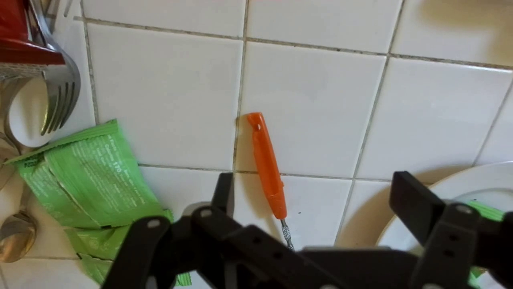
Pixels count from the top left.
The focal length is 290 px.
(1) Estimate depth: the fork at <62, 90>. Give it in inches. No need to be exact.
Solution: 8 inches
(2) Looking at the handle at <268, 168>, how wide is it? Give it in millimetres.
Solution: 18 millimetres
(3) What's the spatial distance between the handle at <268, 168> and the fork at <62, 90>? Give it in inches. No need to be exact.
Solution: 7 inches
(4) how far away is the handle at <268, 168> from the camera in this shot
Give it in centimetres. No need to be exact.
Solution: 25 centimetres
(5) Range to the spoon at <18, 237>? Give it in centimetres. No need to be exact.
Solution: 27 centimetres
